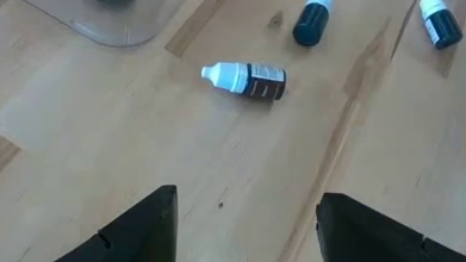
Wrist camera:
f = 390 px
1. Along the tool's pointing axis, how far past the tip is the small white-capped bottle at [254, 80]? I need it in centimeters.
12.3 cm
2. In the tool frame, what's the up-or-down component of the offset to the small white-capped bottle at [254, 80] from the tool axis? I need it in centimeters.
up: 1.0 cm
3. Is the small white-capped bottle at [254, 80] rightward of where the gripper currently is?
yes
